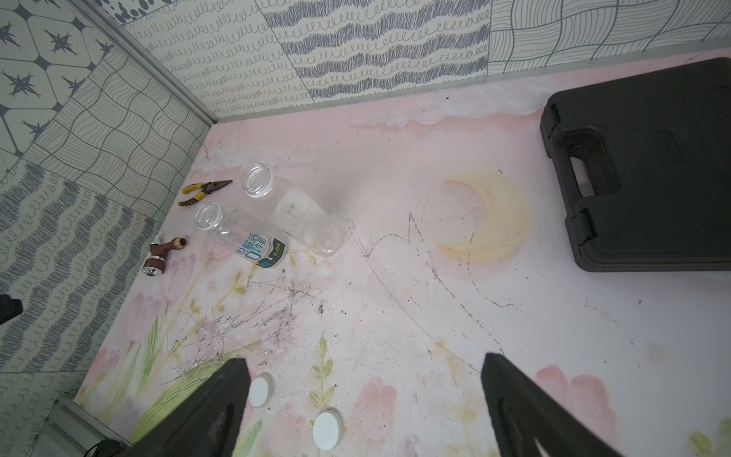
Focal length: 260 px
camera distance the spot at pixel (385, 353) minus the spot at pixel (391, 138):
-6.2 inches
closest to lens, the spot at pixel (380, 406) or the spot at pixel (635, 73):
the spot at pixel (380, 406)
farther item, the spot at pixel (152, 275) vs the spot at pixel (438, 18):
the spot at pixel (152, 275)
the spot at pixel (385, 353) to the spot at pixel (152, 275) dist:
22.3 inches
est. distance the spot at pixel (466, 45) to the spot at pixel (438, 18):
2.9 inches
